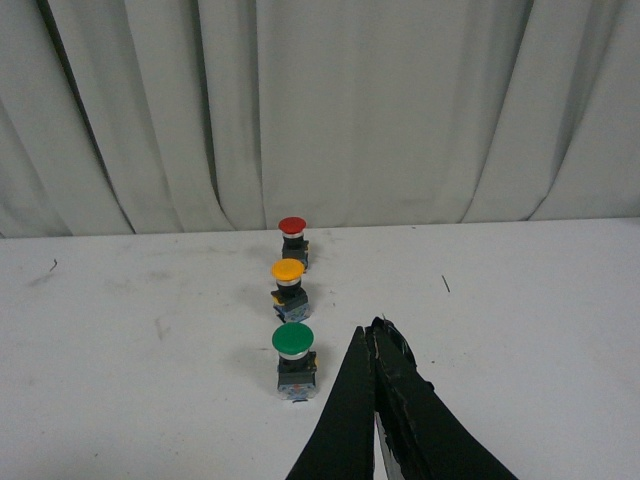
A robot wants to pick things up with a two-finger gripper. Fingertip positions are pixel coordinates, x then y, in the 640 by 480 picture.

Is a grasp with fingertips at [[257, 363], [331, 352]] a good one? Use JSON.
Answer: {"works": true}

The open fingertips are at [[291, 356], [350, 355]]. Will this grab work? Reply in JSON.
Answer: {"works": false, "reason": "finger_hits_object"}

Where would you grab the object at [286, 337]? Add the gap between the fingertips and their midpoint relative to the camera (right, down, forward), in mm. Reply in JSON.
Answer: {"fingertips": [[265, 360], [325, 357]], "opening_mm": 57, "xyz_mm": [-24, 108, 379]}

